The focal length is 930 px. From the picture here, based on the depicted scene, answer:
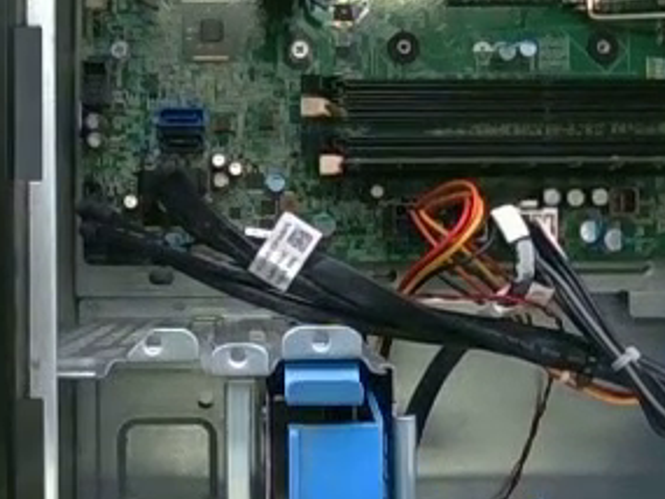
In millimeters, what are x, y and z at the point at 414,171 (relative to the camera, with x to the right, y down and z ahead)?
(29, -28, 339)

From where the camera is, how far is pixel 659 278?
366 mm

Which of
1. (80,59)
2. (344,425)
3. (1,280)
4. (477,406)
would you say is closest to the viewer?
(1,280)

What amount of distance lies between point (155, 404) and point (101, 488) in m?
0.038

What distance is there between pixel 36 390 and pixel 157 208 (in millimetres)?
142

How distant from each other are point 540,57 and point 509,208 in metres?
0.089

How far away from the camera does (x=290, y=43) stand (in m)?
0.342

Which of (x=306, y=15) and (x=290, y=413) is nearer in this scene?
(x=290, y=413)

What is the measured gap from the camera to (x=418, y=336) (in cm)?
29.2

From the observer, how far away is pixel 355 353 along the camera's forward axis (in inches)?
7.96

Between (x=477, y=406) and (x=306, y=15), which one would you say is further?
(x=477, y=406)

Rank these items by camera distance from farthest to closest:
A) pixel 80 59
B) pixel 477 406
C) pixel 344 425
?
1. pixel 477 406
2. pixel 80 59
3. pixel 344 425

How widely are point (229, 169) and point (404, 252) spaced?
0.071 metres

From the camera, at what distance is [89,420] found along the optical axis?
350 mm

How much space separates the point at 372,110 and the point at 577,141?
7.5cm

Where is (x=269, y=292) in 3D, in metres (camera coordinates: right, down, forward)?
(-0.019, 0.013, 0.278)

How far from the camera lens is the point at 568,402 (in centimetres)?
37.2

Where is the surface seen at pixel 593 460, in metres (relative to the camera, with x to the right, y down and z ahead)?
(0.102, 0.082, 0.373)

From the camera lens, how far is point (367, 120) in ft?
1.098

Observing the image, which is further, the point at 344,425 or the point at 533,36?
the point at 533,36

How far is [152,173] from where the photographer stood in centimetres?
30.2

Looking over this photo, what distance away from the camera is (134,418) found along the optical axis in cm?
35.2

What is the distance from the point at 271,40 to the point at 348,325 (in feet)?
0.397
